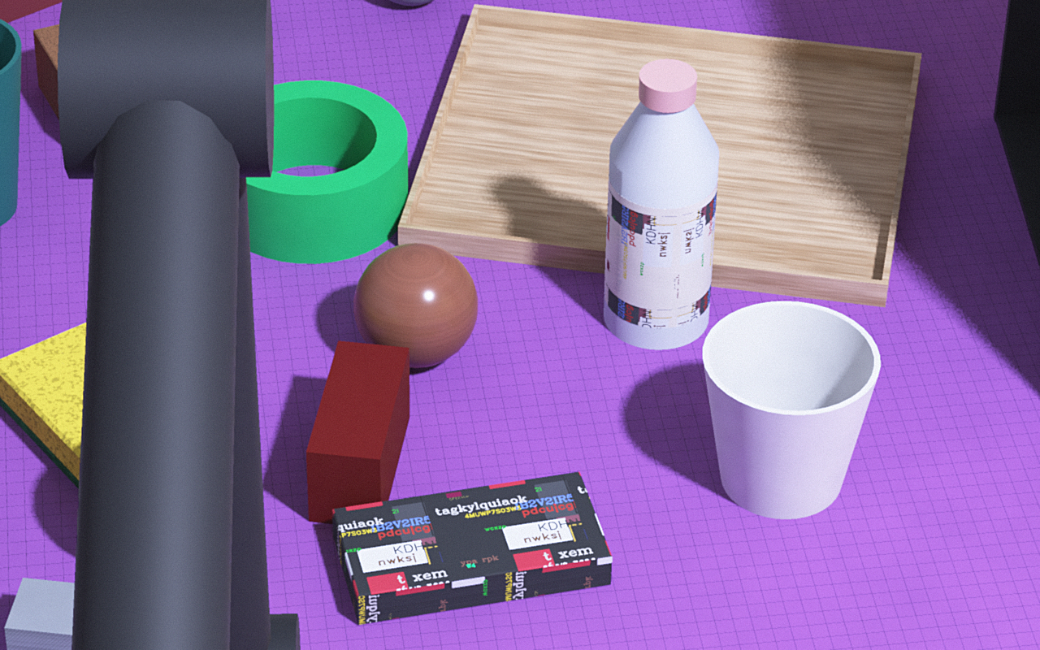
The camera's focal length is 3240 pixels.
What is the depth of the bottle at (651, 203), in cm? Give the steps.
Real size: about 5.7 cm
Opposite edges: (608, 202), (715, 206)
Apparent size = sqrt((715 - 608)^2 + (206 - 202)^2) = 107 px
Depth = focal length * real size / apparent size = 3240 * 5.7 / 107 = 172.6 cm
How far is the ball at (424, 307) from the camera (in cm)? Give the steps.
Real size: about 6.6 cm
Opposite edges: (362, 273), (471, 332)
Apparent size = sqrt((471 - 362)^2 + (332 - 273)^2) = 124 px
Depth = focal length * real size / apparent size = 3240 * 6.6 / 124 = 172.5 cm
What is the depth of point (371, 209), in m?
1.808
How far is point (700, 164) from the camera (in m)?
1.695
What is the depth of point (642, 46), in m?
1.981
